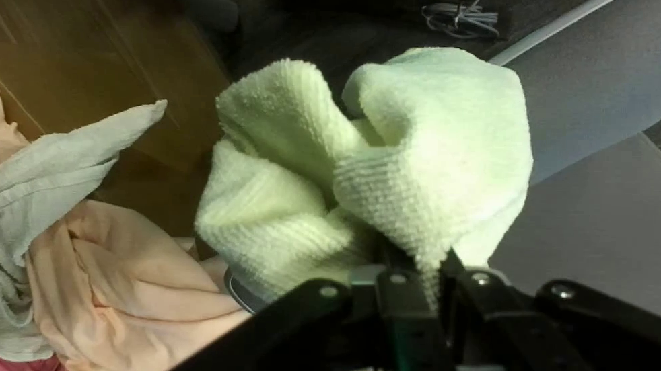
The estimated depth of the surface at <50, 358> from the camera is 55.2 cm.
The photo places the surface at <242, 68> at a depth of 149.1 cm.
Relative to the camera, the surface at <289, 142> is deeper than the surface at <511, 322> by 5.8 cm.
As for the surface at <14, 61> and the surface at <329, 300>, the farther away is the surface at <14, 61>.
